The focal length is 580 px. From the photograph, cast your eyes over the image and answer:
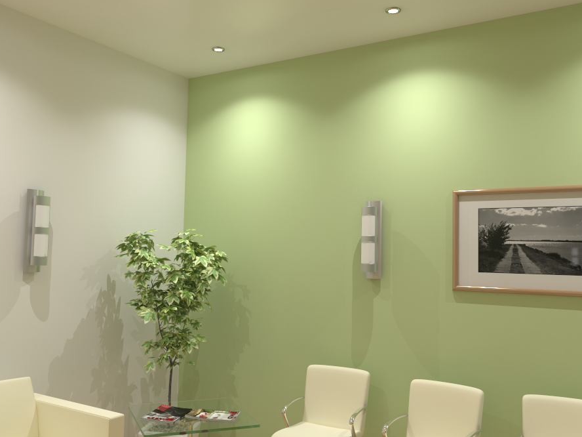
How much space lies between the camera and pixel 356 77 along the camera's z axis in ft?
14.9

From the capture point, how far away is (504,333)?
12.6 ft

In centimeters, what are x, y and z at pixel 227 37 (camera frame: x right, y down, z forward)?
(-48, -138, 443)

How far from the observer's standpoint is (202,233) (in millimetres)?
5285

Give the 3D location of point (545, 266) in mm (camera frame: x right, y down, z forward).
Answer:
(1632, 304, 3747)

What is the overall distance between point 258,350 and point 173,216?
57.0 inches

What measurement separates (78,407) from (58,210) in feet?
4.85

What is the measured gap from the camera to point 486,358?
3.90 meters

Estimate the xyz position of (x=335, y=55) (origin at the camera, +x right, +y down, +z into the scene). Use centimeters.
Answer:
(36, -131, 467)

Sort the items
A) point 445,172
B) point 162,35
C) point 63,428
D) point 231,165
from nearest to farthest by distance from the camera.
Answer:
point 63,428
point 445,172
point 162,35
point 231,165

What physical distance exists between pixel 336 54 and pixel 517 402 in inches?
113

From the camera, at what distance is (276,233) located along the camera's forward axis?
4856 mm

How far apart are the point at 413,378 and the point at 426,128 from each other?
70.7 inches

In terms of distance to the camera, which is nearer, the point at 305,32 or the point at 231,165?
the point at 305,32

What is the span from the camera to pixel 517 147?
12.8 feet

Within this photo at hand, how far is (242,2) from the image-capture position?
3.83 metres

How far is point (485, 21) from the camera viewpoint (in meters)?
4.06

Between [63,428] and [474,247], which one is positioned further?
[474,247]

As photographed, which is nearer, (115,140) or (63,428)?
(63,428)

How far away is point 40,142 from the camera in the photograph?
4154 mm

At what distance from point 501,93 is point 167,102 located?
287 cm

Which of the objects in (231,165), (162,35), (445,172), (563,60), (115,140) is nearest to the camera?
(563,60)

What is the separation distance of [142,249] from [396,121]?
2.18m
